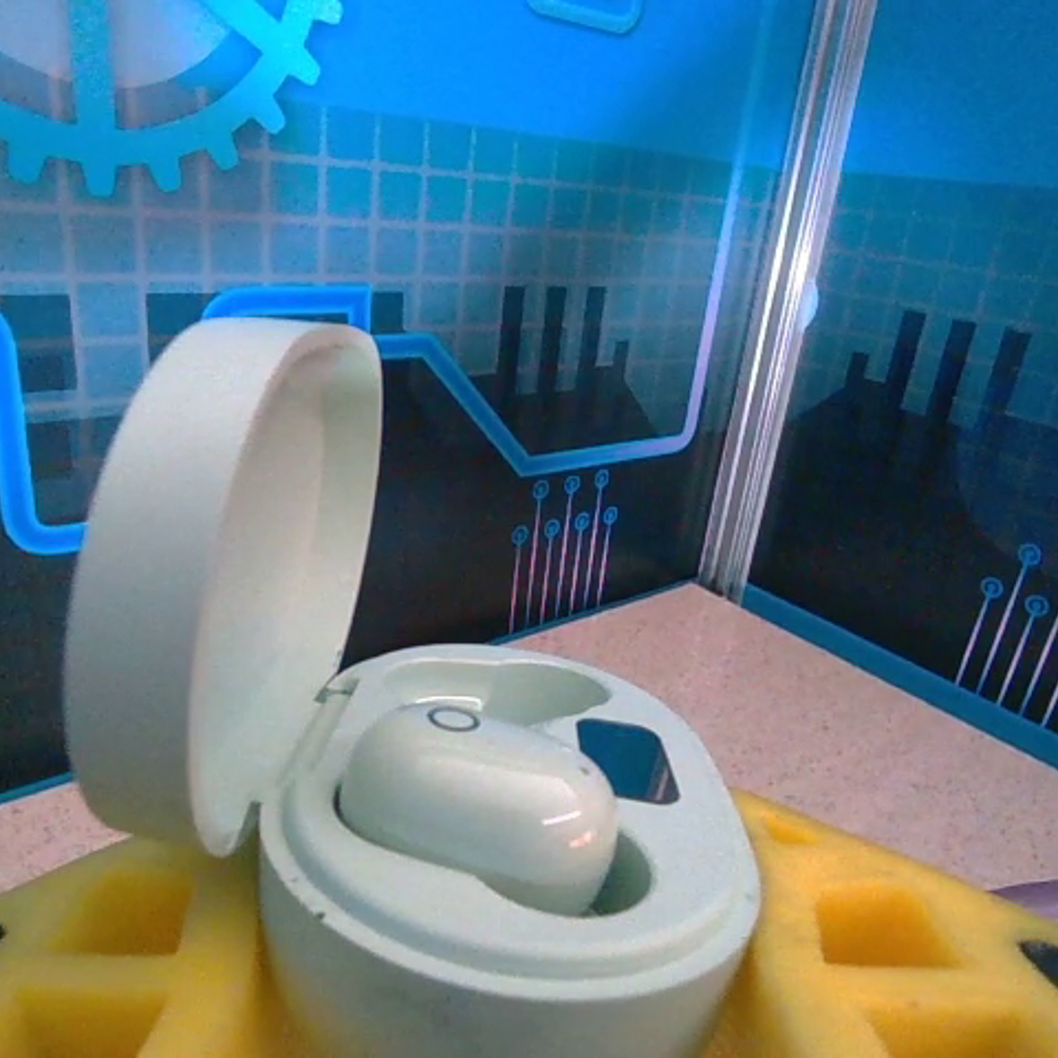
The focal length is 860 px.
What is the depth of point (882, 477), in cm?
78.5
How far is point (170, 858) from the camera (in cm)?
7.0
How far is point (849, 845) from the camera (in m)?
0.073
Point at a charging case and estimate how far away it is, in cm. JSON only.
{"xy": [417, 964], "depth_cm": 5.1}
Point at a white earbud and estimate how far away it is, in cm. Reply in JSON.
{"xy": [457, 787], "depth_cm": 6.0}
